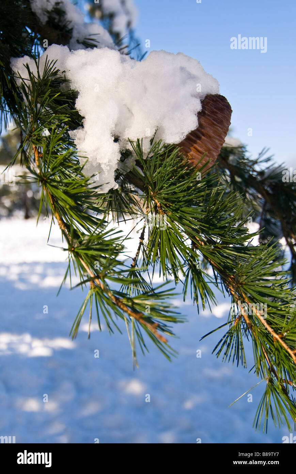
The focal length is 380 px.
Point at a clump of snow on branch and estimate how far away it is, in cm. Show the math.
Location: (128, 100)
Edges: (14, 70), (216, 93)
Span in pixels = √((216 − 14)² + (93 − 70)²) = 203 px
Real span ≈ 12.8 cm
Depth = focal length × real span ÷ span in pixels = 380 × 12.8 ÷ 203 = 24.0 cm
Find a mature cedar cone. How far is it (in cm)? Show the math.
Location: (204, 134)
Edges: (142, 189), (230, 105)
Span in pixels = √((230 − 142)² + (189 − 105)²) = 122 px
Real span ≈ 7.6 cm
Depth = focal length × real span ÷ span in pixels = 380 × 7.6 ÷ 122 = 23.7 cm
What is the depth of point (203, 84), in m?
0.249
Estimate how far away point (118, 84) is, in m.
0.240
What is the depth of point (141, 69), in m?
0.242
